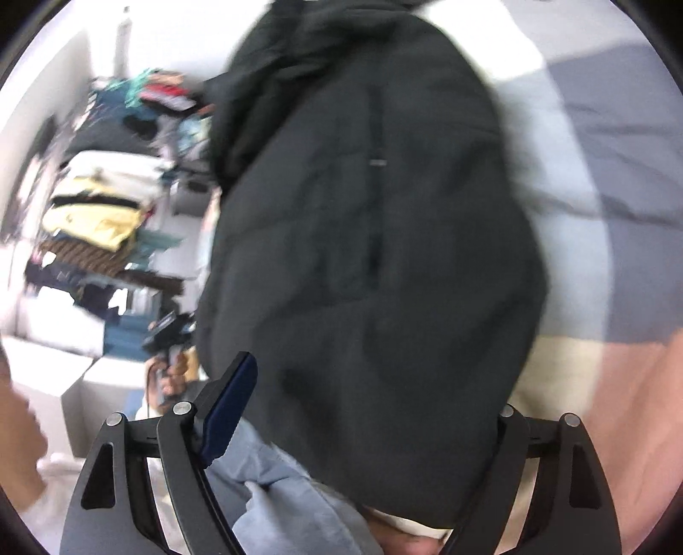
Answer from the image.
pixel (208,199) distance from viewpoint: 1.87m.
pixel (512,154) distance from viewpoint: 0.11m.
pixel (136,252) distance from viewpoint: 1.46m.
pixel (556,329) distance from viewpoint: 0.09m.
